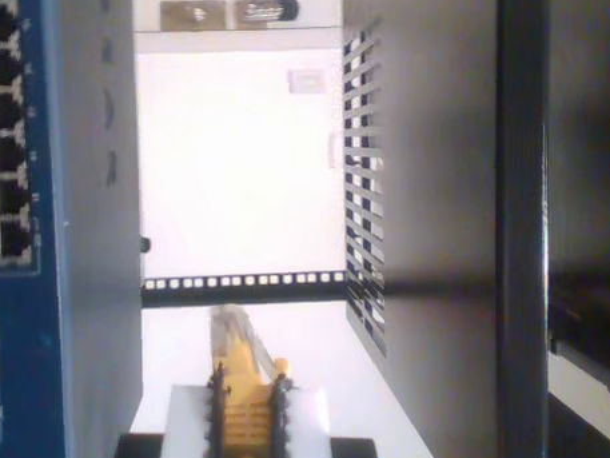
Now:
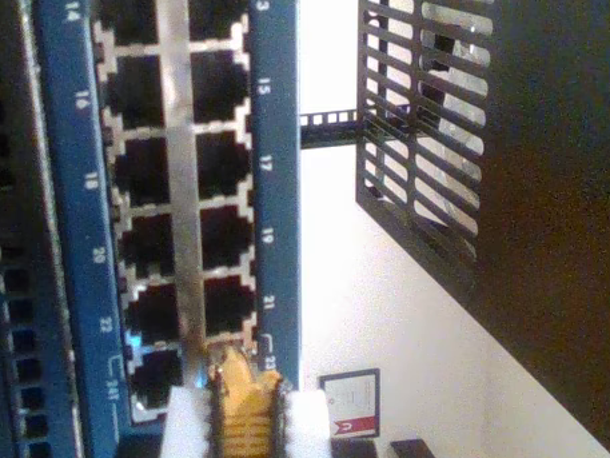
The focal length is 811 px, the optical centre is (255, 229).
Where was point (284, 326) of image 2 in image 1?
[46, 214]
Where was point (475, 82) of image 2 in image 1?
[377, 183]
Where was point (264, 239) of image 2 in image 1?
[32, 158]
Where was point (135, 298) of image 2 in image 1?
out of view
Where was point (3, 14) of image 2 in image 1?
out of view
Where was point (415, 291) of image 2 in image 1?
out of view
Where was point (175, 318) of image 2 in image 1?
out of view
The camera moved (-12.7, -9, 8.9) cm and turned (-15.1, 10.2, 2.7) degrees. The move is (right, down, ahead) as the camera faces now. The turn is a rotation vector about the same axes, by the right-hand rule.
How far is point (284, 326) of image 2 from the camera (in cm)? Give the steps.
In image 1: (46, 214)
Lens distortion: small
Without the rotation = (46, 214) rotated by (15.1, -10.2, -2.7) degrees = (-136, 0)
Disparity in x = -136 − 284 = -420 px
Pixels from centre = -136 − 255 = -391 px
Depth = (focal length × move right − pixels from centre × move ahead) ÷ disparity = (811 × (-12.7) − (-391) × 8.9) ÷ (-420) = (-10299.7 − (-3479.9)) ÷ (-420) = -6819.8 ÷ (-420) = 16.2 cm
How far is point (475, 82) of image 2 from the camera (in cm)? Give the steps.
In image 1: (377, 183)
Lens distortion: small
Without the rotation = (377, 183) rotated by (15.1, -10.2, -2.7) degrees = (226, -41)
Disparity in x = 226 − 475 = -249 px
Pixels from centre = 226 − 255 = -29 px
Depth = (focal length × move right − pixels from centre × move ahead) ÷ disparity = (811 × (-12.7) − (-29) × 8.9) ÷ (-249) = (-10299.7 − (-258.1)) ÷ (-249) = -10041.6 ÷ (-249) = 40.3 cm
